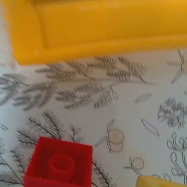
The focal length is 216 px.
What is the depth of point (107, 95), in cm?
13.5
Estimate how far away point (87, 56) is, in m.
0.111
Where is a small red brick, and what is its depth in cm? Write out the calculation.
Location: (58, 180)
Edge pixels: (25, 174), (91, 186)
Size in pixels = √((91 − 25)² + (186 − 174)²) = 67 px
Physical size ≈ 3.1 cm
Distance from the camera = focal length × physical size ÷ size in pixels = 216 × 3.1 ÷ 67 = 10.0 cm
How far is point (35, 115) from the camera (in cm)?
13.4
